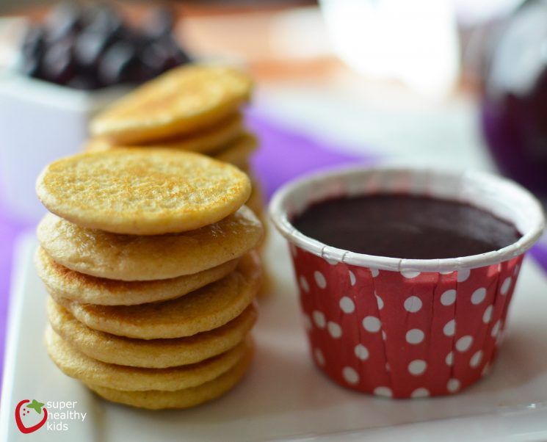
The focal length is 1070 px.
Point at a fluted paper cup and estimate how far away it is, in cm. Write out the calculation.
Location: (406, 294)
Endpoints: (300, 301), (518, 270)
Span in pixels = sqrt((518 - 300)^2 + (301 - 270)^2) = 220 px
True span ≈ 5.4 cm
Depth = focal length * true span / span in pixels = 1070 * 5.4 / 220 = 26.3 cm
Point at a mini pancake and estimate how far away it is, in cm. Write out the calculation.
Location: (149, 248)
Endpoints: (45, 250), (259, 241)
Span in pixels = sqrt((259 - 45)^2 + (250 - 241)^2) = 214 px
True span ≈ 4.8 cm
Depth = focal length * true span / span in pixels = 1070 * 4.8 / 214 = 24.0 cm
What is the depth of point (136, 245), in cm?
24.0
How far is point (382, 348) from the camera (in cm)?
26.0
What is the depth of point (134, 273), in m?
0.23
